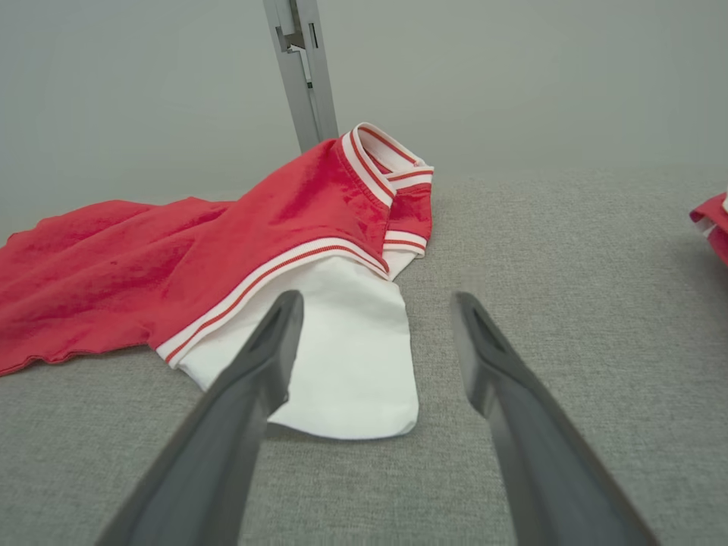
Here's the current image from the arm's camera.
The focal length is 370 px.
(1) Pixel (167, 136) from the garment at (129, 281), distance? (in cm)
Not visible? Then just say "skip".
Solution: Roughly 55.3cm in a straight line.
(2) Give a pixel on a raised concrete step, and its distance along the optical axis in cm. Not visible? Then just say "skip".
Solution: skip
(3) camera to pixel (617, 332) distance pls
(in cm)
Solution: Looks like 19.6cm.
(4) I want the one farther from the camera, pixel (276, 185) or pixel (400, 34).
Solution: I'd go with pixel (400, 34).
